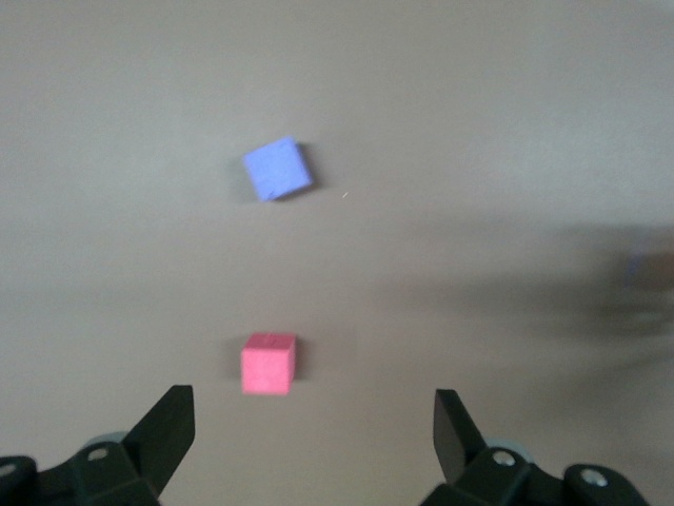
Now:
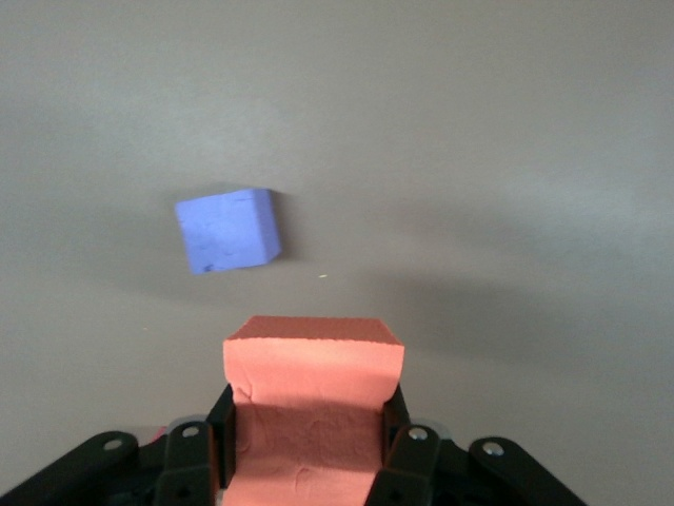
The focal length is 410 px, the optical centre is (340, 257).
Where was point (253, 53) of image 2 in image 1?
[269, 54]
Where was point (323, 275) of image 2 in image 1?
[345, 194]
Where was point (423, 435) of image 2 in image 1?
on the gripper
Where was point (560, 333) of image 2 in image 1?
[515, 200]
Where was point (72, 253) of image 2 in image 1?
[170, 217]
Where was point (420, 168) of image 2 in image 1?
[394, 106]
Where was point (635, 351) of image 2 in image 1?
[570, 201]
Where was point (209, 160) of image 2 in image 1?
[253, 132]
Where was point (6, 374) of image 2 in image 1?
[137, 317]
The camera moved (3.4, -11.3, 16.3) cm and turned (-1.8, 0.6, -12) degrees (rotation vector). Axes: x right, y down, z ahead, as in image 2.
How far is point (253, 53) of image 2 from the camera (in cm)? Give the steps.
Same point in image 1: (269, 54)
Lens distortion: small
With the camera's turn undone = (269, 54) rotated by (1.8, -0.6, 12) degrees = (309, 26)
Disparity in x = 309 - 253 = 56 px
Pixels from centre = 309 - 340 = -31 px
Depth = (focal length * move right - pixels from centre * move ahead) / disparity = (410 * 3.4 - (-31) * 16.3) / 56 = (1394 - (-505.3)) / 56 = 1899.3 / 56 = 33.9 cm
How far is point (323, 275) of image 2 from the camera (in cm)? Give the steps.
Same point in image 1: (345, 194)
Lens distortion: small
With the camera's turn undone = (345, 194) rotated by (1.8, -0.6, 12) degrees = (355, 183)
Disparity in y = 183 - 275 = -92 px
Pixels from centre = 183 - 257 = -74 px
Depth = (focal length * move down - pixels from centre * move ahead) / disparity = (410 * (-11.3) - (-74) * 16.3) / (-92) = (-4633 - (-1206.2)) / (-92) = -3426.8 / (-92) = 37.2 cm
